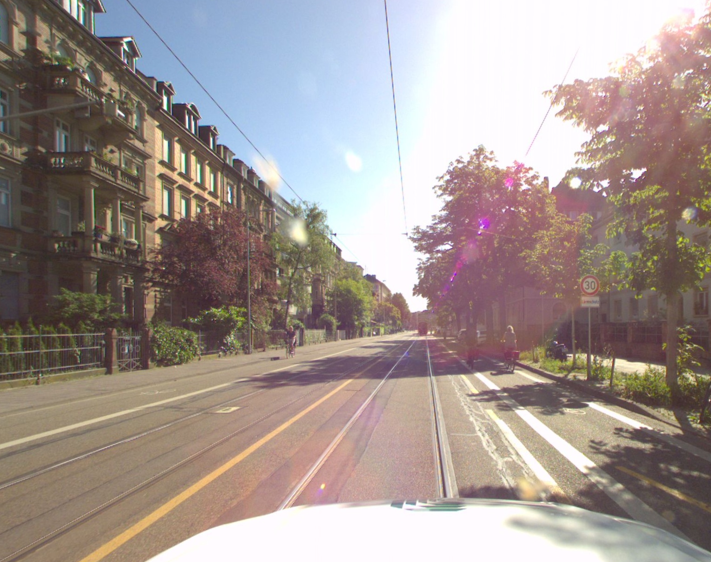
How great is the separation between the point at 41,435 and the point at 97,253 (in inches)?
672

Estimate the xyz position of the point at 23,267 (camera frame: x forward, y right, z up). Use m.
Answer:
(21.46, -13.65, 0.38)

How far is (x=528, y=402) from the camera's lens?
29.0ft

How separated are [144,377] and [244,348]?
12.6 m

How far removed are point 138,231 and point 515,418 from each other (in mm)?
23568

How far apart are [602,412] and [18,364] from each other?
15088 mm

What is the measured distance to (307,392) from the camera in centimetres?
1114

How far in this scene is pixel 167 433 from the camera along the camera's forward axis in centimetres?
704

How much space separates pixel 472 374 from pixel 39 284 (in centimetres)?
1911

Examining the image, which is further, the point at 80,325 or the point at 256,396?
the point at 80,325

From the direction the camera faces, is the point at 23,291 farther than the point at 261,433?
Yes

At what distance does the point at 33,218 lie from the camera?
22.2m

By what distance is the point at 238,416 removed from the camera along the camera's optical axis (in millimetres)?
8324

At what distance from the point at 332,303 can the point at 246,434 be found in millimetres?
60107

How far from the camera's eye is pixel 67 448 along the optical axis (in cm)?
639

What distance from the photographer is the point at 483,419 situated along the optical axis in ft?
23.3

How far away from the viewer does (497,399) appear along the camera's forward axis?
30.1 feet

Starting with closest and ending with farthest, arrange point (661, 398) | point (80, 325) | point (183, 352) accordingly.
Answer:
point (661, 398), point (80, 325), point (183, 352)

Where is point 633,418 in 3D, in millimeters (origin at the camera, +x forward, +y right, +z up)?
(7121, 4901, -2363)

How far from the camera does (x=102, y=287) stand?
84.1ft

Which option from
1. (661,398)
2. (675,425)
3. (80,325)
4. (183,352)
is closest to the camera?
(675,425)

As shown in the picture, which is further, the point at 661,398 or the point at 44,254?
the point at 44,254

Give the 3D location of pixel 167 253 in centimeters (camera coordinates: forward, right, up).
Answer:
(2826, -1053, 138)
